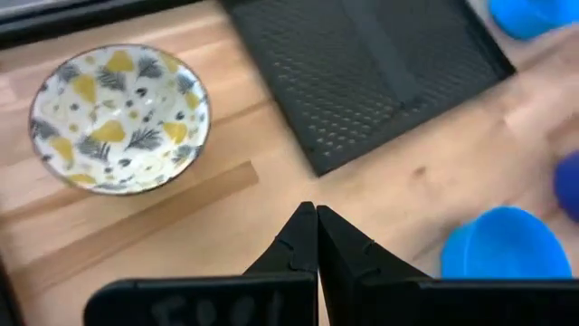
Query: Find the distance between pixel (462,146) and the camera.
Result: 13.4 inches.
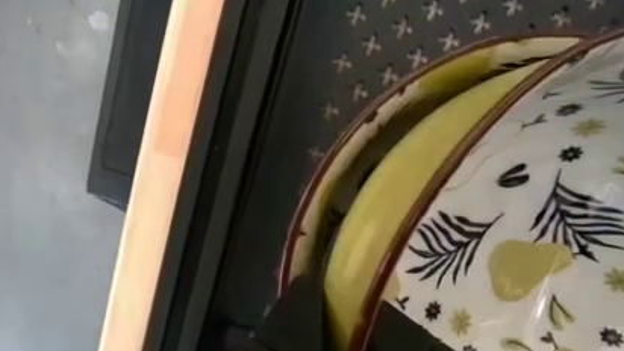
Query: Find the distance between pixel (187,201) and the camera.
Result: 6.4 inches.
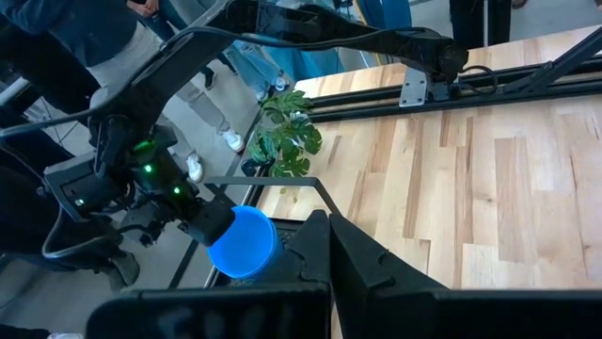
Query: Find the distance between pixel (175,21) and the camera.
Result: 98.8 inches.
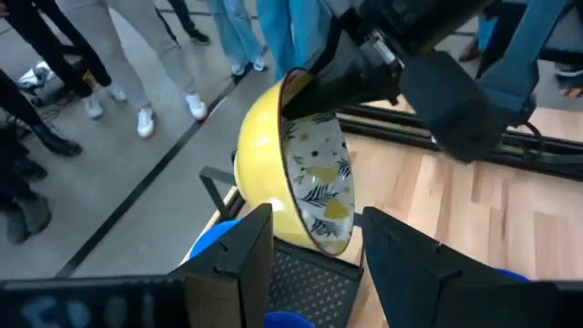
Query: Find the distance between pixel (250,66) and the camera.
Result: 96.2 inches.
